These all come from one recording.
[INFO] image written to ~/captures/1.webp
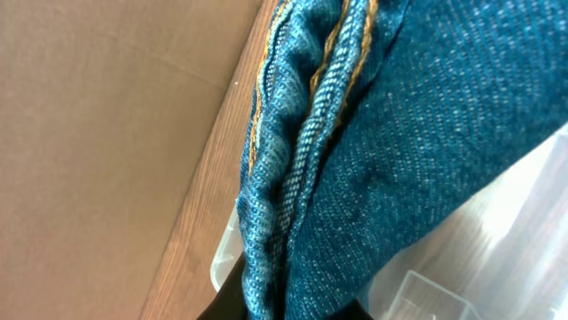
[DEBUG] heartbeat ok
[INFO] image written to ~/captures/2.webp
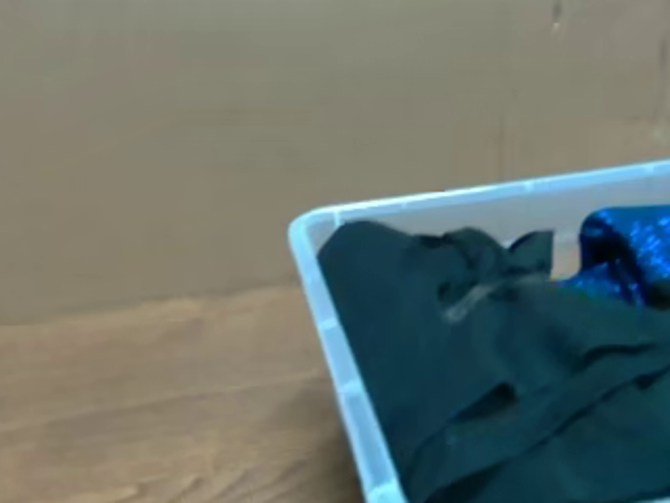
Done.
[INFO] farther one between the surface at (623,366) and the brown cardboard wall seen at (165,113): the brown cardboard wall seen at (165,113)
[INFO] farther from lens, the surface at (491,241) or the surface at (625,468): the surface at (491,241)
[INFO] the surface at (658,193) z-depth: 44.4 centimeters
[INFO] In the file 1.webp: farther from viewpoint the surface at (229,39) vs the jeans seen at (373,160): the surface at (229,39)
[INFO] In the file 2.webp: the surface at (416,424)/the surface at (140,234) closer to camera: the surface at (416,424)
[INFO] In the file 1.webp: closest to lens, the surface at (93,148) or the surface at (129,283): the surface at (93,148)
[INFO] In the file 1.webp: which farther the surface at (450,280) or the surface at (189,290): the surface at (189,290)
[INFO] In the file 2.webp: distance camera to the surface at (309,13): 56.5 centimeters
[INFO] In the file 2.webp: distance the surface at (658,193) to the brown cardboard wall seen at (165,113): 38.3 centimeters
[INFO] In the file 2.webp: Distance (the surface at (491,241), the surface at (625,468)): 16.1 centimeters
